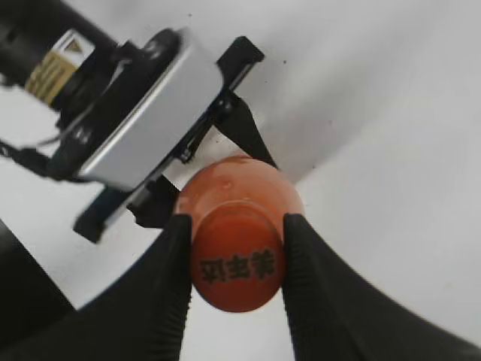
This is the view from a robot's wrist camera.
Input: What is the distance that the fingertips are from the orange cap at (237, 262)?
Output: 0.018 m.
